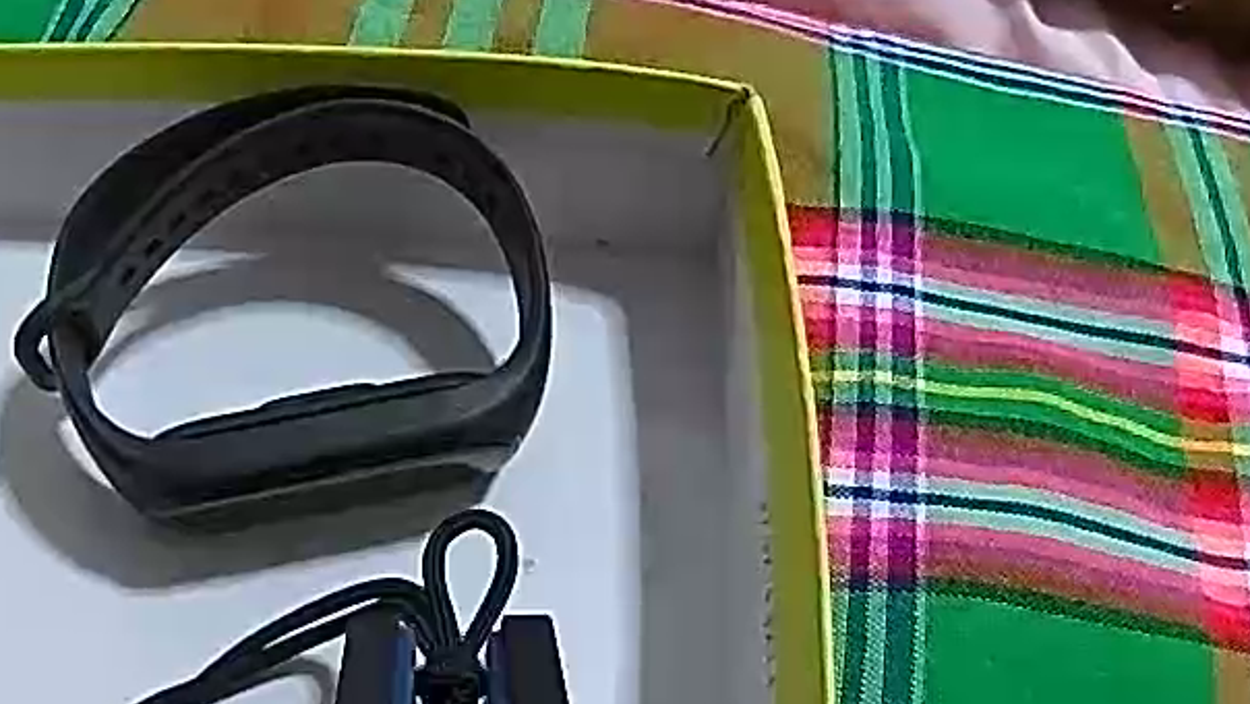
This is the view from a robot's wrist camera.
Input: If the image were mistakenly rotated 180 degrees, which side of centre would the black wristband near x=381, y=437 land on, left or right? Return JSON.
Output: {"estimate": "right"}
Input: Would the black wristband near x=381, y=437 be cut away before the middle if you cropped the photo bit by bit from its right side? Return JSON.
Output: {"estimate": "no"}
